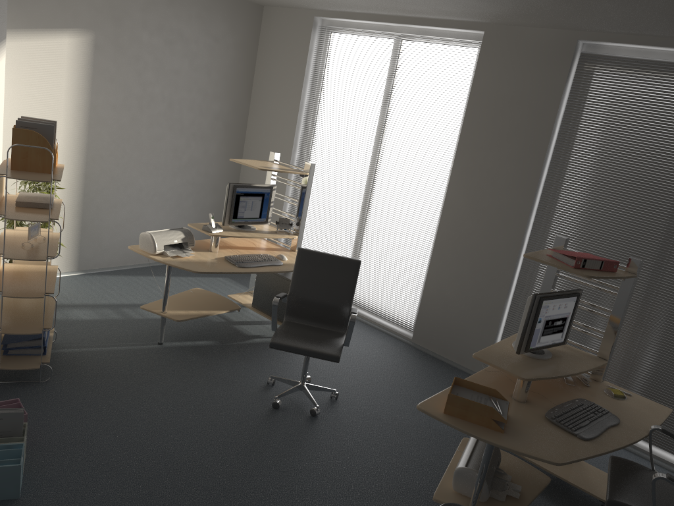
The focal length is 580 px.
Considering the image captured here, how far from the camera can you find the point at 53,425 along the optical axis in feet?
11.5

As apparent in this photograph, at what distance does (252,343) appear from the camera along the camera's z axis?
507 cm

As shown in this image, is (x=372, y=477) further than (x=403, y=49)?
No

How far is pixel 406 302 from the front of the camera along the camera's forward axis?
5.93m

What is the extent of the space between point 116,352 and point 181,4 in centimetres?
352

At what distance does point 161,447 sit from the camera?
3478 millimetres

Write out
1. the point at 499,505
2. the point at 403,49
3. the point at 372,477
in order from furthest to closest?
the point at 403,49
the point at 372,477
the point at 499,505

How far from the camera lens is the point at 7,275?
12.8 ft

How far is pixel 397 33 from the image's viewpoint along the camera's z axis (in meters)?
5.69

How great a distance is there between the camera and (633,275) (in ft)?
11.6

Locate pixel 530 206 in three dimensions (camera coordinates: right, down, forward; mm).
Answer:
(1603, -385, 4844)

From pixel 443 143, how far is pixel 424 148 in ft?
0.71

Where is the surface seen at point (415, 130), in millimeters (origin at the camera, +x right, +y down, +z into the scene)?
(748, -1168, 5552)

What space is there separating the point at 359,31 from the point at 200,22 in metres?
1.65

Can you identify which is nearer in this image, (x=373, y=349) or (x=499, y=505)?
(x=499, y=505)

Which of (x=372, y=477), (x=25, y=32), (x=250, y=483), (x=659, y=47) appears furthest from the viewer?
(x=25, y=32)

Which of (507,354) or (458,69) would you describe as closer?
(507,354)

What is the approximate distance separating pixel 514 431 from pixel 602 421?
1.99 feet

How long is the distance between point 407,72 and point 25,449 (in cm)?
448

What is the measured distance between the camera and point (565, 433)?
303cm

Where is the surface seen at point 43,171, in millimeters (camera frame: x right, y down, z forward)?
(-1853, -513, 3680)

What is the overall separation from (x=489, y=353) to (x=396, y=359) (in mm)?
1912

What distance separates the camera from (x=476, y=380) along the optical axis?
345cm
